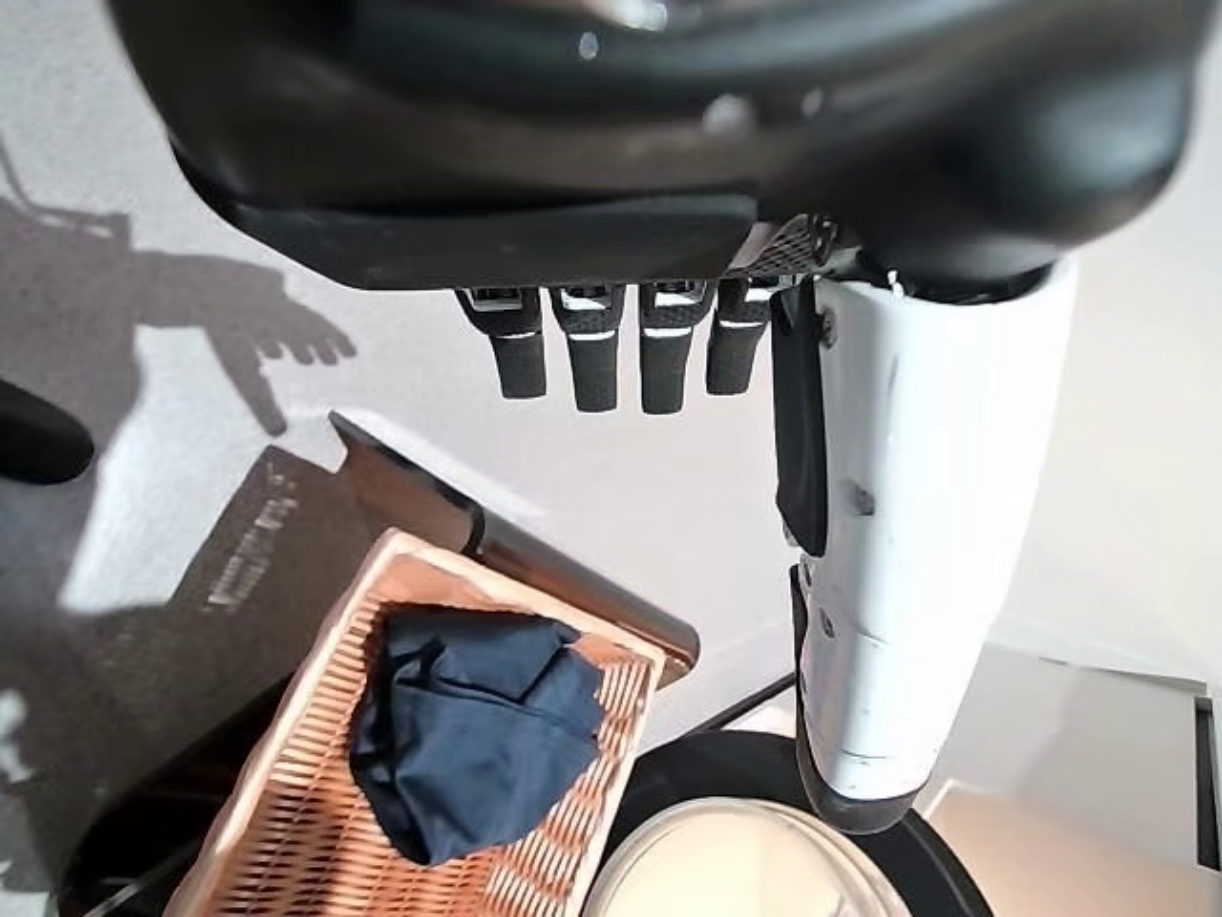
**Before I pick it up, is the cloth wider than 10 inches? Return JSON.**
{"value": false}

